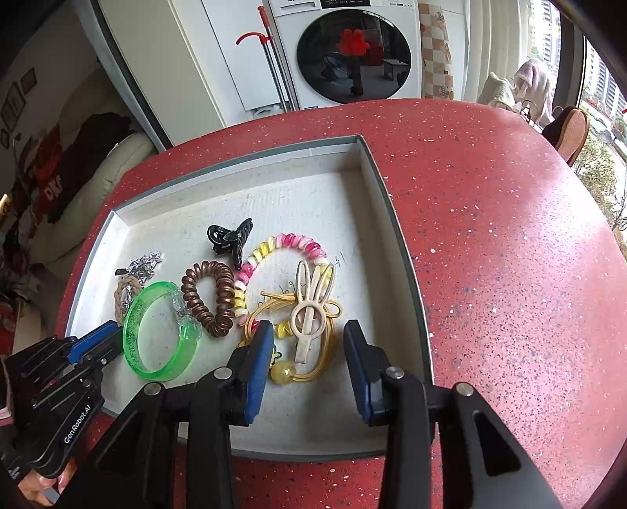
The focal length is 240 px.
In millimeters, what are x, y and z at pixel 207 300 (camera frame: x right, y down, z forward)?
(-70, 23, 160)

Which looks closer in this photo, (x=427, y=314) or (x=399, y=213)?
(x=427, y=314)

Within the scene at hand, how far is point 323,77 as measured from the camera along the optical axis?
810mm

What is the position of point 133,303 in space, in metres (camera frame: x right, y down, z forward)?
(-0.139, 0.029, 0.156)

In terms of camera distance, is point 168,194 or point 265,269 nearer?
point 265,269

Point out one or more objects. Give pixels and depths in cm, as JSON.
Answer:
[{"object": "stiff cream rabbit-eared hair clip", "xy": [310, 313], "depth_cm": 12.7}, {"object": "white tray", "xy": [372, 188], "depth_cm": 16.0}]

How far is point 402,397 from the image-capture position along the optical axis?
62mm

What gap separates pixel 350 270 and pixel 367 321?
35mm

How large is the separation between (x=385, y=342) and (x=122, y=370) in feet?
0.674

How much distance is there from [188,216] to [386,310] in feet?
0.652

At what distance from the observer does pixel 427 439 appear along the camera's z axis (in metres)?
0.045

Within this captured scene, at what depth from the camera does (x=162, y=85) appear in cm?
56.6

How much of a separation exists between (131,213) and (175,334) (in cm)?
17.7

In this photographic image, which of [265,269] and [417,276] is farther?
[265,269]

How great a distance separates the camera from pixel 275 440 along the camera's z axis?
10.8cm

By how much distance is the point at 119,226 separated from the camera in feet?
0.752

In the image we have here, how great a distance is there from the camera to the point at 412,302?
103 mm

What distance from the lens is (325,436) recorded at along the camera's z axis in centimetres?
10.5
